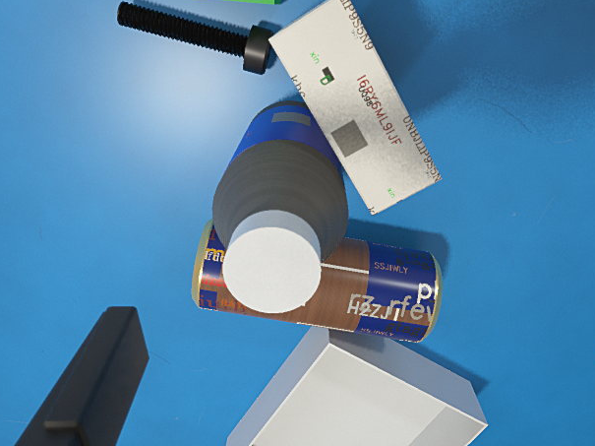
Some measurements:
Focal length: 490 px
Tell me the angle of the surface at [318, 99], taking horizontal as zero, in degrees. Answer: 0
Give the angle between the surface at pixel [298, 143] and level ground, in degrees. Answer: 90
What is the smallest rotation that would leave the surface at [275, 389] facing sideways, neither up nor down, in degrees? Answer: 0
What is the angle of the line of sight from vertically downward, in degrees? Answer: 24
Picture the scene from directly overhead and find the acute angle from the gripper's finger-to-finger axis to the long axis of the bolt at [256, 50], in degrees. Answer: 16
